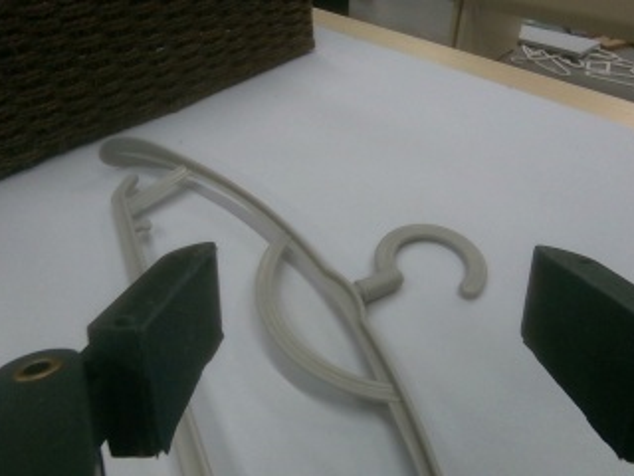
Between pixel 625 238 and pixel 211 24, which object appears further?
pixel 211 24

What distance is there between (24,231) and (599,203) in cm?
38.6

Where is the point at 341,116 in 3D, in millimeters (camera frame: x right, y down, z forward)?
(22, -108, 381)

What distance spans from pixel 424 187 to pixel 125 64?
0.853 ft

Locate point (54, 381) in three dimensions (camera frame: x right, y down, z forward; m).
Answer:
(-0.037, 0.020, 0.062)

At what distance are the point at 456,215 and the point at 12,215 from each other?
0.998 feet

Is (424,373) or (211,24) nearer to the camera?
(424,373)

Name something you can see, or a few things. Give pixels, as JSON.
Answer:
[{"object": "hanger", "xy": [314, 288]}]

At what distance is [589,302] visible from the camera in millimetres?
78

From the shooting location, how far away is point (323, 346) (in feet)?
0.713

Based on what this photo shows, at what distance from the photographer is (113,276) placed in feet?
0.848

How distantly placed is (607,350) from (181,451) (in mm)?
170

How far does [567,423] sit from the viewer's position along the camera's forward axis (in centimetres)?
18.3

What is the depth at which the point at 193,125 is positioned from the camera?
38.0 cm

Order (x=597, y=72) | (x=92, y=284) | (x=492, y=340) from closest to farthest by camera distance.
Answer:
(x=492, y=340) → (x=92, y=284) → (x=597, y=72)

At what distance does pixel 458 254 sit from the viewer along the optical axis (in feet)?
0.837

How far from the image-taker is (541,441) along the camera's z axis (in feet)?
0.585

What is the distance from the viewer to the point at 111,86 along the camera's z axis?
353mm
